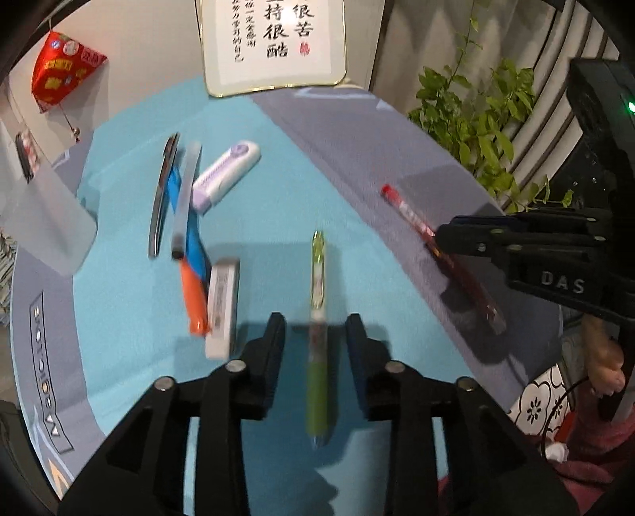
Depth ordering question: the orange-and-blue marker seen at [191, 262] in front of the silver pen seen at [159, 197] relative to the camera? yes
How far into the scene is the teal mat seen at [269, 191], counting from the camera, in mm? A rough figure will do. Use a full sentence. The camera is separated from the teal mat seen at [269, 191] by 183 millimetres.
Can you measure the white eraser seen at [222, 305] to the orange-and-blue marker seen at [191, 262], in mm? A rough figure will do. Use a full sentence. The 3D distance between the white eraser seen at [222, 305] and the orange-and-blue marker seen at [191, 262] comes to 32 millimetres.
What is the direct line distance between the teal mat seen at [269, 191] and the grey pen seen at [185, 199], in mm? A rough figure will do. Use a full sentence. The distance separating the teal mat seen at [269, 191] and the grey pen seen at [185, 199] is roughly 66 millimetres.
